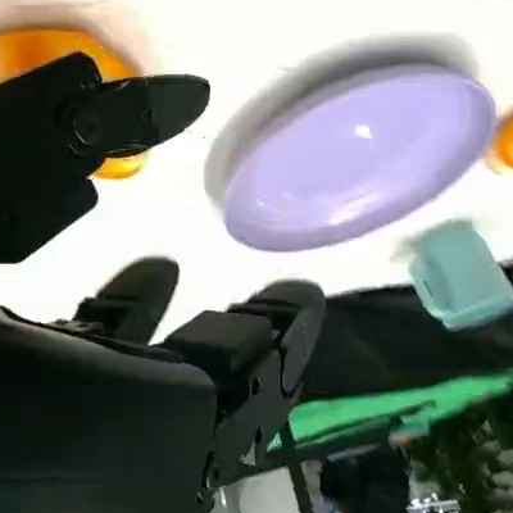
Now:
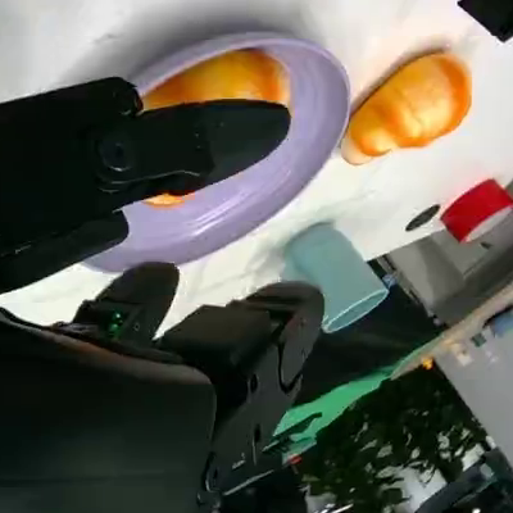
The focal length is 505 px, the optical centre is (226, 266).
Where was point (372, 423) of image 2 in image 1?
[495, 423]
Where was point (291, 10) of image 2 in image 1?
[446, 44]
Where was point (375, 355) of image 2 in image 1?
[502, 355]
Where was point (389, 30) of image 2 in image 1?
out of view
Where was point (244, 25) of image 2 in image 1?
[399, 57]
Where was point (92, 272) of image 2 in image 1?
[241, 247]
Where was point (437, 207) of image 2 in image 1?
out of view
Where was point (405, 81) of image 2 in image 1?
out of view
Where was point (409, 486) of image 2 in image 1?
out of view
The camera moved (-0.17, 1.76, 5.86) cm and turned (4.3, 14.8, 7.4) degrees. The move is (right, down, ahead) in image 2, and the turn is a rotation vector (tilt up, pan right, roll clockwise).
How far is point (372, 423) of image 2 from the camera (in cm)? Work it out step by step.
Match in image 1: (495, 423)
Lens distortion: small
Corrected for the turn = (495, 423) rotated by (-4.3, -14.8, -7.4) degrees = (367, 422)
Shift in x = 367 - 372 = -5 px, too small to triangulate
Depth by eye: about 404.6 cm
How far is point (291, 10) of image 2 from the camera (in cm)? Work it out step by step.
Match in image 1: (446, 44)
Lens distortion: small
Corrected for the turn = (446, 44) rotated by (-4.3, -14.8, -7.4) degrees = (275, 85)
Shift in y = 85 - 10 = 75 px
Pixels from centre = 85 - 266 = -181 px
Depth = (focal length * move down - pixels from centre * move ahead) / shift = (505 * 1.76 - (-181) * 5.86) / 75 = (888.8 - (-1060.66)) / 75 = 1949.46 / 75 = 26.0 cm
